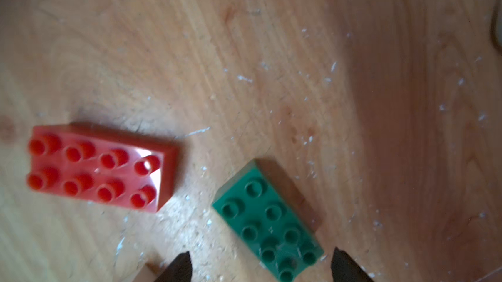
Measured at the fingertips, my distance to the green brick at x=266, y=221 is 0.02 metres.
